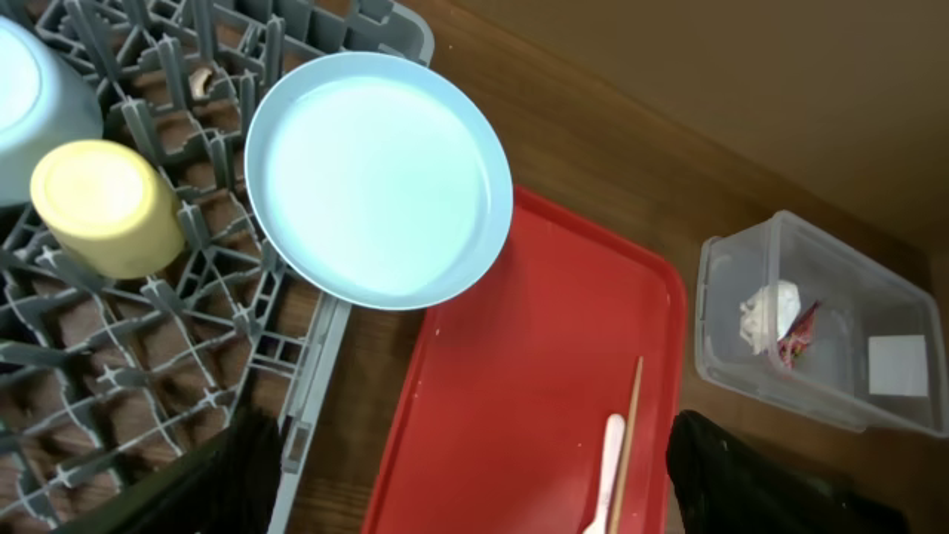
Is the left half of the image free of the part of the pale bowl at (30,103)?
no
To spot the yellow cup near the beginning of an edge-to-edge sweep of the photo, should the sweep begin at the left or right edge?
left
